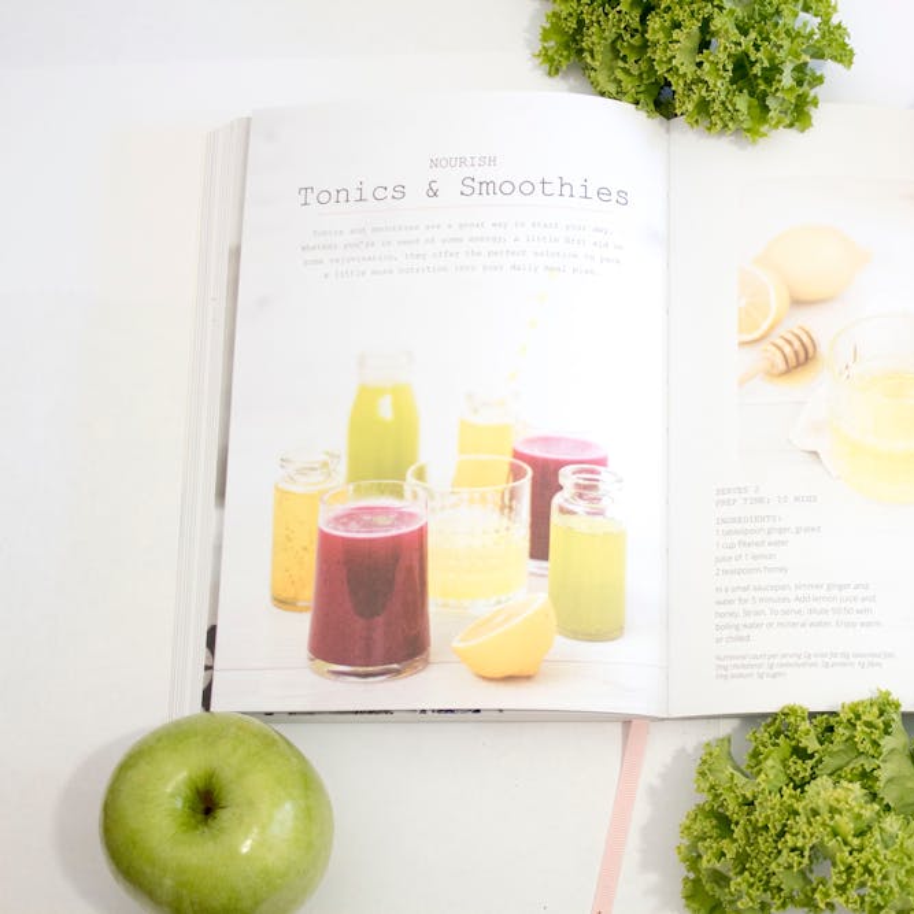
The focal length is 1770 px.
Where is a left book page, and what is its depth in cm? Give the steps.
Position in the image: (440, 400)
Endpoints: (402, 707), (484, 93)
Size in the image = √((484 - 402)² + (707 - 93)²) = 619 px
True size ≈ 24.0 cm
Distance = focal length × true size / size in the image = 1770 × 24.0 / 619 = 68.6 cm
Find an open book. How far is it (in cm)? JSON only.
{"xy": [681, 415], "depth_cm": 68.9}
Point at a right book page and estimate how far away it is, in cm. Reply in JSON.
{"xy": [891, 429], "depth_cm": 68.6}
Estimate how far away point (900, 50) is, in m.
0.729
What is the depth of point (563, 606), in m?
0.674
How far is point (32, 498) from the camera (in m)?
0.698
